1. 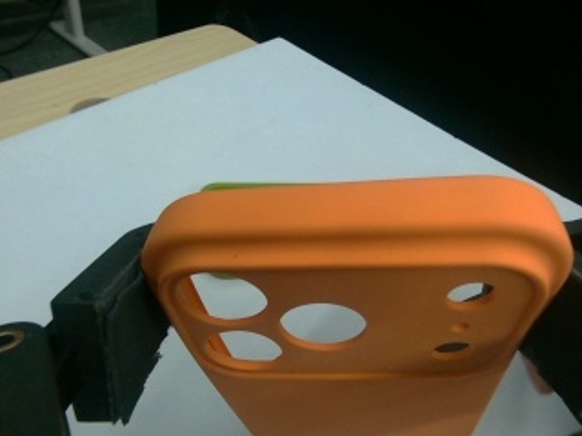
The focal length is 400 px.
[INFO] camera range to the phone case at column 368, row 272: 6 cm
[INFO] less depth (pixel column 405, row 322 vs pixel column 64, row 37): pixel column 405, row 322
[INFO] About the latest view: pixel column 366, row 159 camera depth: 37 cm
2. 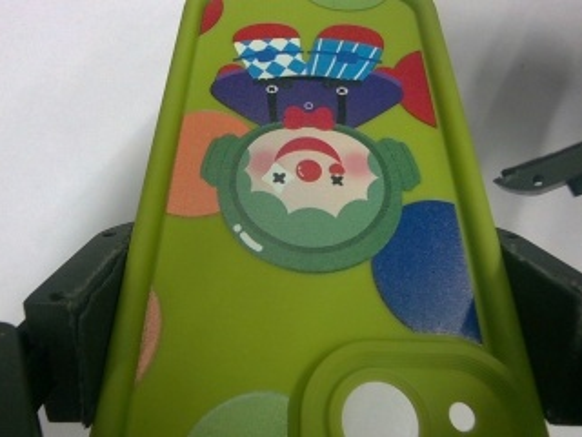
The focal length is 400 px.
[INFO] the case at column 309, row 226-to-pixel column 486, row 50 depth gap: 15 cm
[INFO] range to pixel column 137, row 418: 6 cm
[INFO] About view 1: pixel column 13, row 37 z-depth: 155 cm
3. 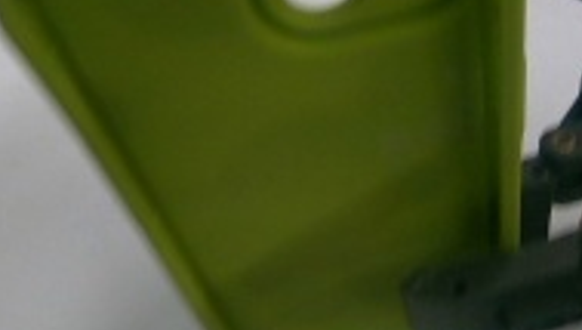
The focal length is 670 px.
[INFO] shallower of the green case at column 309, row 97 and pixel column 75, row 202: the green case at column 309, row 97
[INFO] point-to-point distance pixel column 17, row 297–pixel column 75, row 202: 4 cm
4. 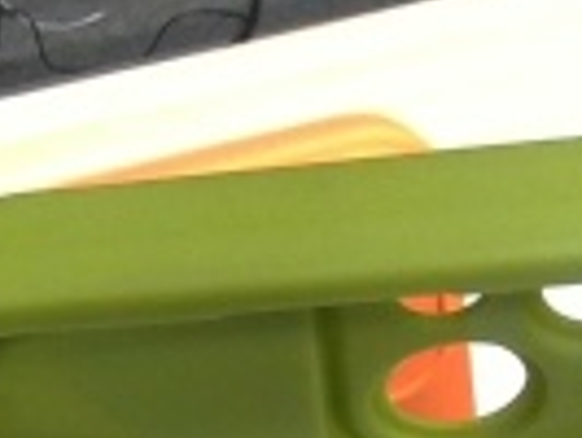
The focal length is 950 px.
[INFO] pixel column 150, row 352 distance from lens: 7 cm
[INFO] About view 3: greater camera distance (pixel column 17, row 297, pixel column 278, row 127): pixel column 17, row 297
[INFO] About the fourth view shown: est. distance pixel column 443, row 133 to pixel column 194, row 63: 10 cm
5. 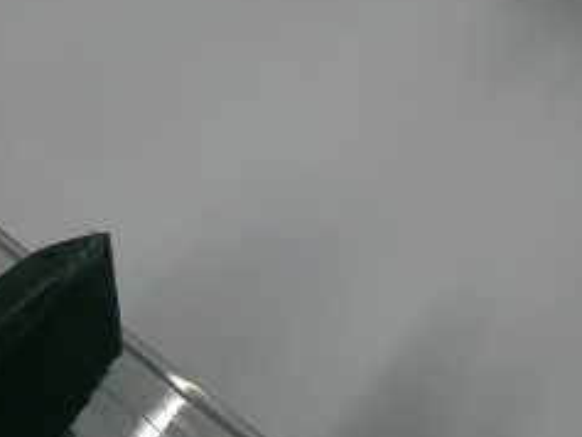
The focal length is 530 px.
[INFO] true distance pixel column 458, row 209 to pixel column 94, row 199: 15 cm
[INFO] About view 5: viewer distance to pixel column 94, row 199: 22 cm
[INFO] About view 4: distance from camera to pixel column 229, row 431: 8 cm
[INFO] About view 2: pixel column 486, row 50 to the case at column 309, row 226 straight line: 21 cm
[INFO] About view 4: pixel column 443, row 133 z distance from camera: 36 cm
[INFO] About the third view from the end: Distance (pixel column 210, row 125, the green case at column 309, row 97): 2 cm
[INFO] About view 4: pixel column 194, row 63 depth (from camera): 38 cm
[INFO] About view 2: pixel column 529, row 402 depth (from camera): 6 cm
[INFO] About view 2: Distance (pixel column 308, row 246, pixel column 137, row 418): 4 cm
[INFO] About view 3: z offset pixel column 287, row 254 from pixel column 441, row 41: 4 cm
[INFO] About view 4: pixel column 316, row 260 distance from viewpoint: 6 cm
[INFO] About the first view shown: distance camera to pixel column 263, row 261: 6 cm
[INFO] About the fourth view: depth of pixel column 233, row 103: 37 cm
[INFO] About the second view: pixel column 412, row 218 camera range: 8 cm
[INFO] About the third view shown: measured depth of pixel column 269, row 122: 13 cm
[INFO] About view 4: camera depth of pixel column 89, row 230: 7 cm
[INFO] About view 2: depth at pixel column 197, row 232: 8 cm
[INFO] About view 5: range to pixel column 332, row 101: 26 cm
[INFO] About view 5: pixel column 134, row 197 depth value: 22 cm
